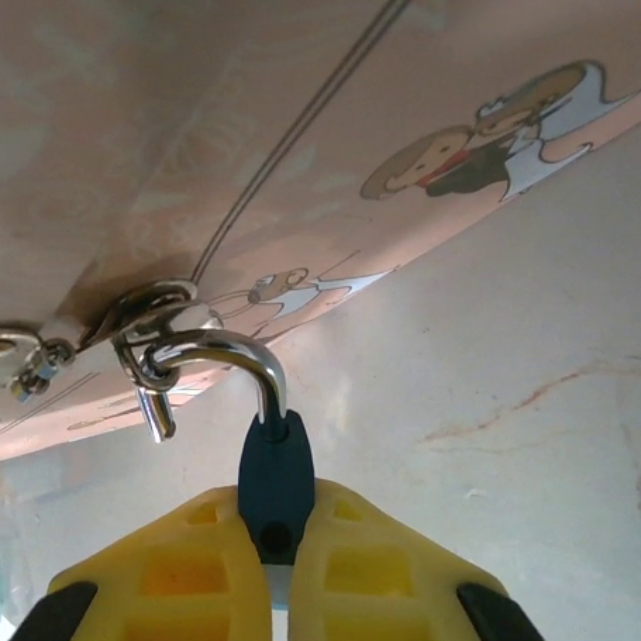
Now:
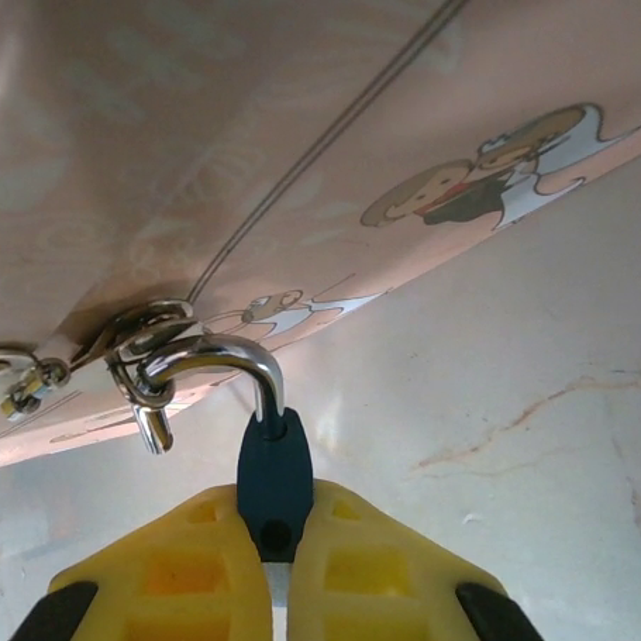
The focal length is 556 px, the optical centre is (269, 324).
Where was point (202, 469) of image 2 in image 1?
[210, 430]
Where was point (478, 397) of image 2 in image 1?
[488, 375]
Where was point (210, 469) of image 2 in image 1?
[219, 431]
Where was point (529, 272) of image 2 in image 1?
[548, 251]
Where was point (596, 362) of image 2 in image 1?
[611, 347]
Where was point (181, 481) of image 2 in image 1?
[189, 440]
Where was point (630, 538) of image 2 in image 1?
[632, 522]
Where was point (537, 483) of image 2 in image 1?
[542, 463]
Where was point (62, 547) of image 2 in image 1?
[74, 496]
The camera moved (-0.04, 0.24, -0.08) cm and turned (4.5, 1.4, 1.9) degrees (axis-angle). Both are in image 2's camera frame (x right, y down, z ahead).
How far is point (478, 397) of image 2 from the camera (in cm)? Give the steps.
Match in image 1: (488, 375)
Lens distortion: small
Without the rotation = (488, 375) rotated by (-4.5, -1.4, -1.9) degrees = (477, 412)
Disparity in y = 412 - 397 = 15 px
Pixels from centre = 412 - 324 = 88 px
Depth = (focal length * move down - pixels from centre * move ahead) / disparity = (556 * 0.24 - 88 * (-0.08)) / 15 = (133.44 - (-7.04)) / 15 = 140.48 / 15 = 9.4 cm
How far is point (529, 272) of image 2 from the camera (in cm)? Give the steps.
Match in image 1: (548, 251)
Lens distortion: small
Without the rotation = (548, 251) rotated by (-4.5, -1.4, -1.9) degrees = (527, 287)
Disparity in y = 287 - 272 = 15 px
Pixels from centre = 287 - 324 = -37 px
Depth = (focal length * move down - pixels from centre * move ahead) / disparity = (556 * 0.24 - (-37) * (-0.08)) / 15 = (133.44 - 2.96) / 15 = 130.48 / 15 = 8.7 cm
